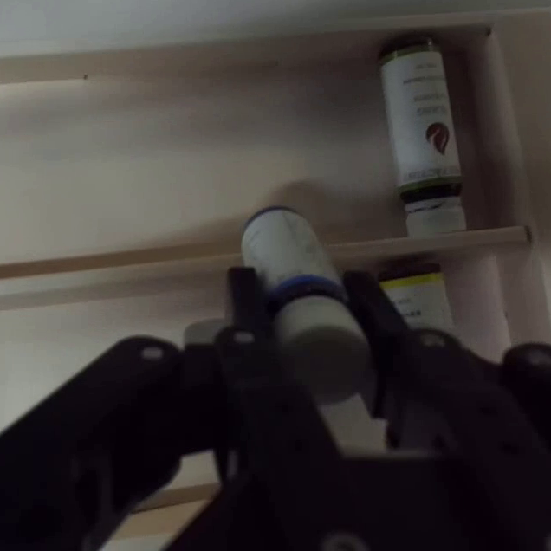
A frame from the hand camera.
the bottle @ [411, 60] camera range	0.25 m.
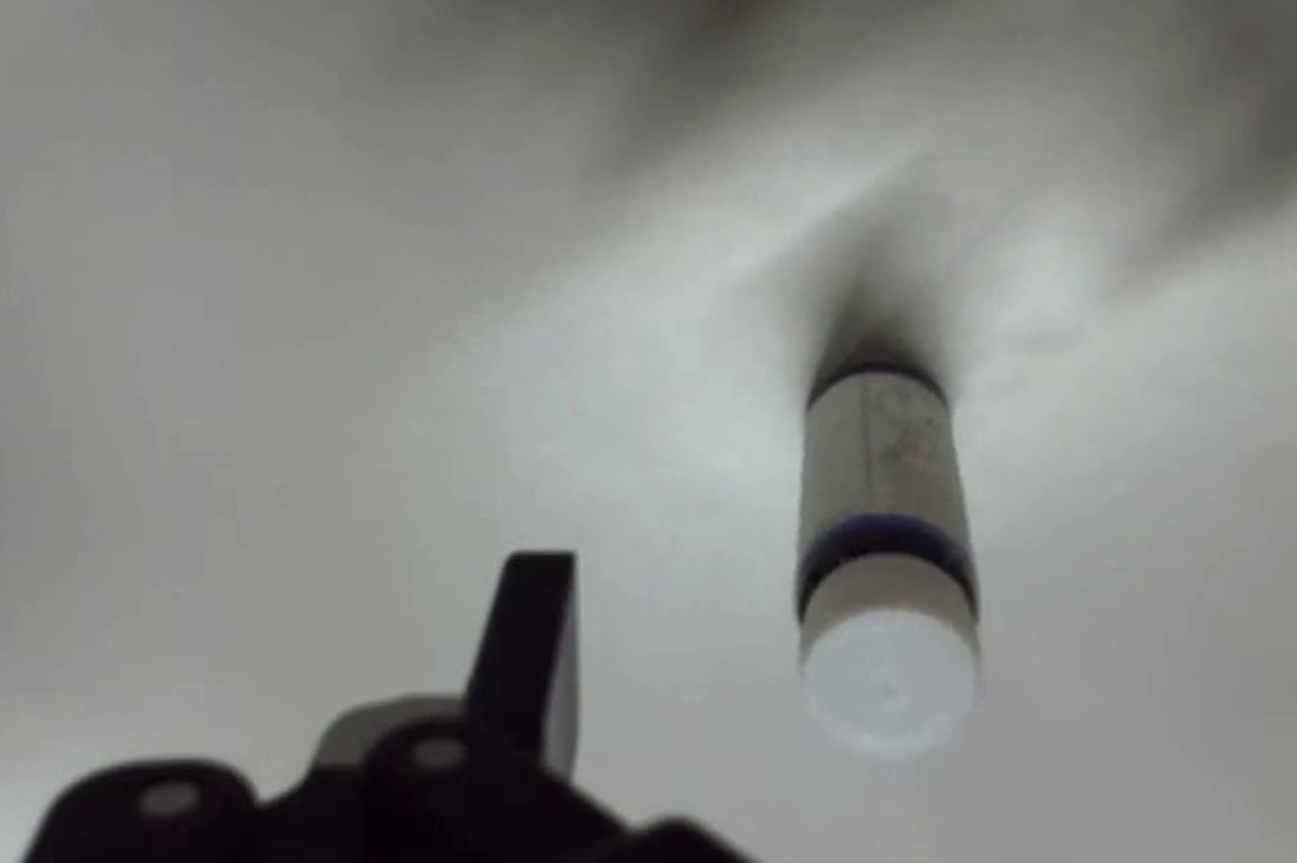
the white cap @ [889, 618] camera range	0.18 m.
